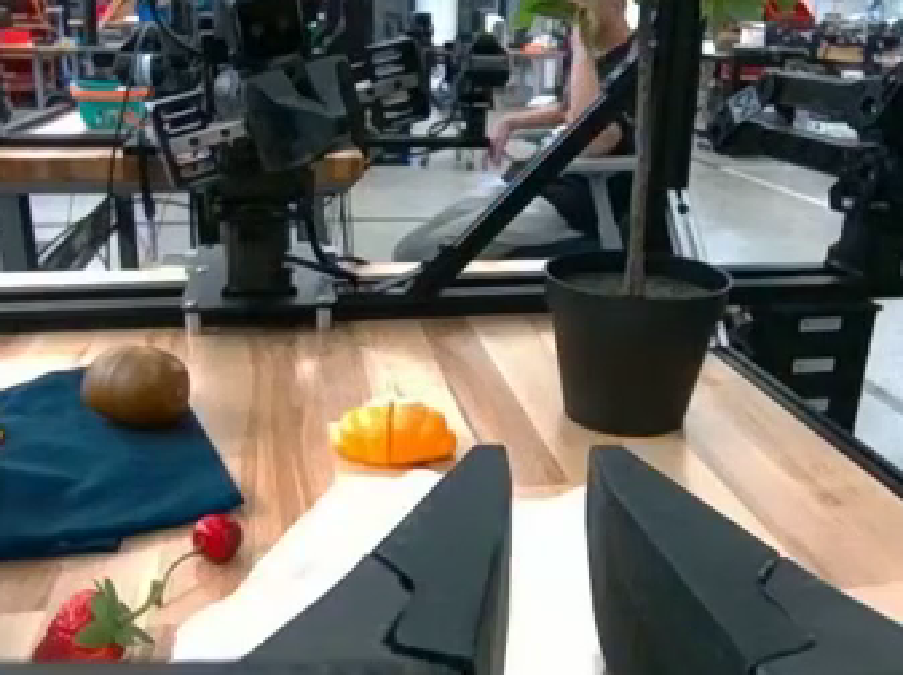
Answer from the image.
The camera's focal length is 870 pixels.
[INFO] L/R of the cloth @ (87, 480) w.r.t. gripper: Left.
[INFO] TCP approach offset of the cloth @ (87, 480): 31 centimeters.
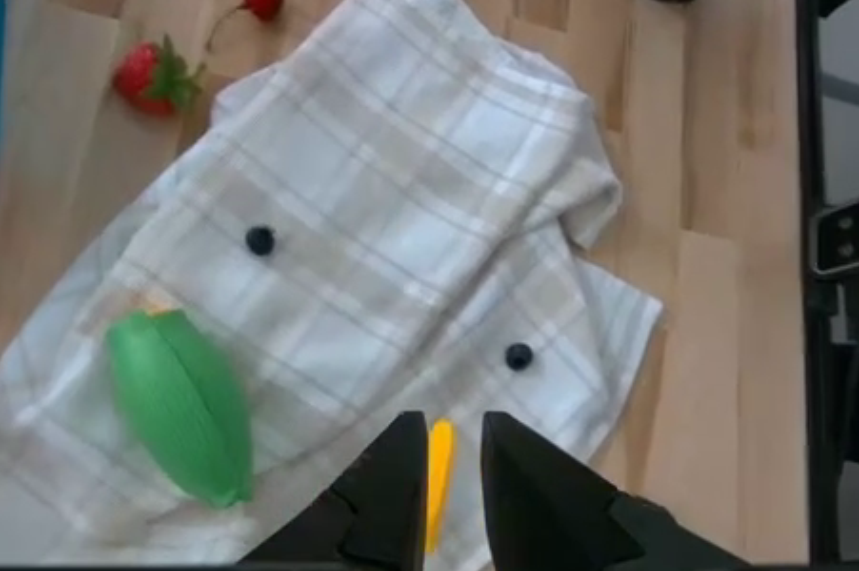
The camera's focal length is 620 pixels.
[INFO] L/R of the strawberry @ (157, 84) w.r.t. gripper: Left.
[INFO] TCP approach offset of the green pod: 13 centimeters.
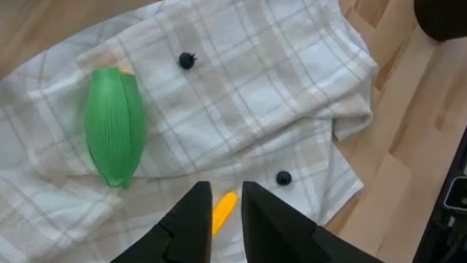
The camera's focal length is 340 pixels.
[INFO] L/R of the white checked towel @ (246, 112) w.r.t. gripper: Right.
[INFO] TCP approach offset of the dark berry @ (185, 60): 21 centimeters.
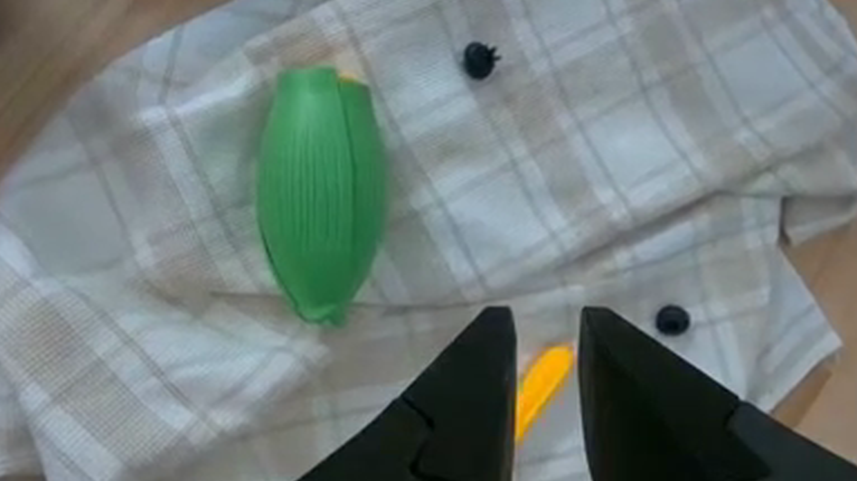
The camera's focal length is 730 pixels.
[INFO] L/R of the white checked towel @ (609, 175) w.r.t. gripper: Right.
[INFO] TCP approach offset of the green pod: 14 centimeters.
